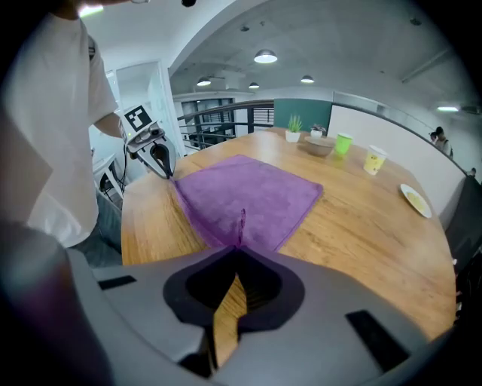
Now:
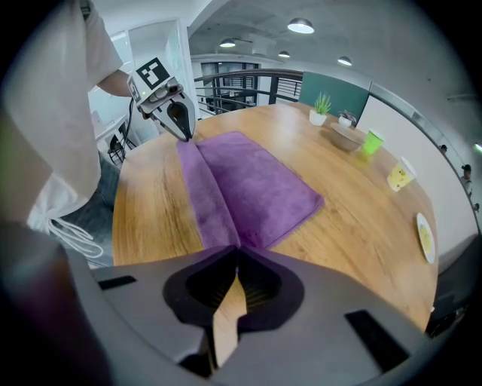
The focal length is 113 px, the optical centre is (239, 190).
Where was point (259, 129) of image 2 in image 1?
[247, 154]
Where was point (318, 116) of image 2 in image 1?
[293, 134]
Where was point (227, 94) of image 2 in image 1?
[208, 130]
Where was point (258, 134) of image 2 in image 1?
[247, 158]
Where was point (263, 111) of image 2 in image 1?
[244, 139]
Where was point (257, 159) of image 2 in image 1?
[252, 176]
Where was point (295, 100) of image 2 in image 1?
[270, 126]
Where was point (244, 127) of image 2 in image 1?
[234, 154]
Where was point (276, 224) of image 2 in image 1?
[282, 219]
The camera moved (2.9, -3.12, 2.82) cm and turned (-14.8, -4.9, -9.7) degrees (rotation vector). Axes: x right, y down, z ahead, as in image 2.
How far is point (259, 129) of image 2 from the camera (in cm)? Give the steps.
In image 1: (247, 154)
Lens distortion: too large to triangulate
Depth by eye ≈ 32.2 cm
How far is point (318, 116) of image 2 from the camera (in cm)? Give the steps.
In image 1: (293, 134)
Lens distortion: too large to triangulate
Depth by eye ≈ 32.5 cm
